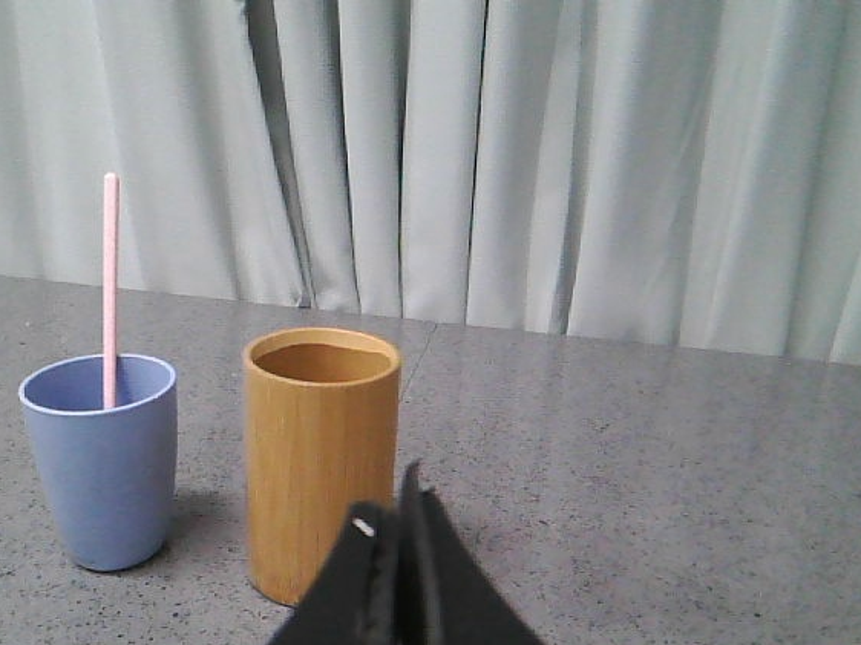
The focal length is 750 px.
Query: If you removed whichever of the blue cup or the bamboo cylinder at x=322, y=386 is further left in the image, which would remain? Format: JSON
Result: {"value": "the bamboo cylinder"}
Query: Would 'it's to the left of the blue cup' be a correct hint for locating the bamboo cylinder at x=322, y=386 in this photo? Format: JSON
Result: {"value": "no"}
